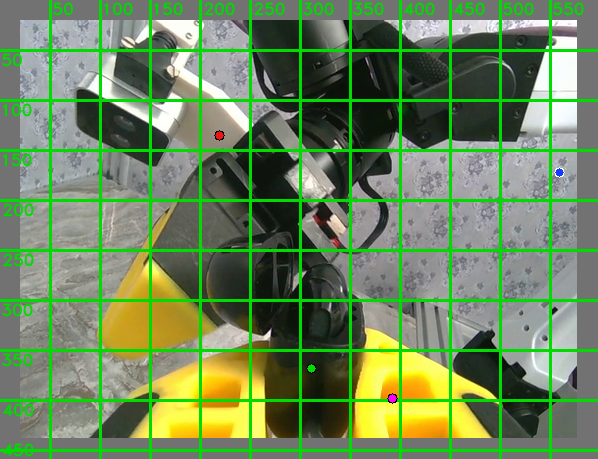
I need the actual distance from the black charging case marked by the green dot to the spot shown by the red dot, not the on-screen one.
13.3 cm
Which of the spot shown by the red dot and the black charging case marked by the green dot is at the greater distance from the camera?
The spot shown by the red dot, I'd say.
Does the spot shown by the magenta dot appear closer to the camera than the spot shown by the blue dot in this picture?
Yes.
